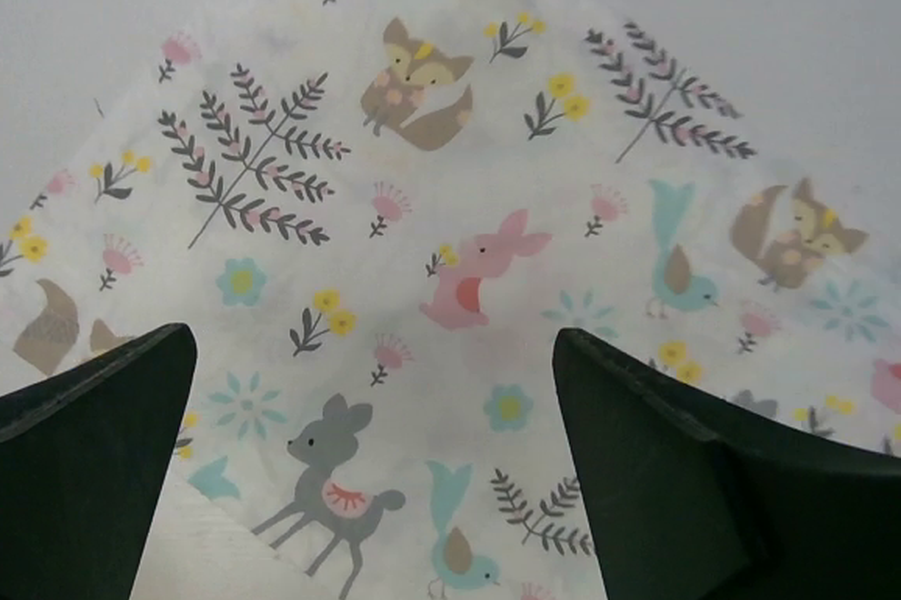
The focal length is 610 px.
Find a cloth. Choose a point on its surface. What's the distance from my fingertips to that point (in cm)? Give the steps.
Where the fingertips would meet: pixel (373, 337), depth ≈ 14.9 cm
Cloth: pixel (404, 158), depth ≈ 32.8 cm
Forward = object depth - fingertip depth = 32.8 - 14.9 = 17.9 cm
Right of the fingertips ≈ 1.0 cm
Down from the fingertips ≈ -7.6 cm
Total distance = √(forward² + right² + down²) = √(17.9² + 1.0² + (-7.6)²) = 19.5 cm
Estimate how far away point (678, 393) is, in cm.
9.9
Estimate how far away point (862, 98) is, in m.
0.338
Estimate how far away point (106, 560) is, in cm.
10.6
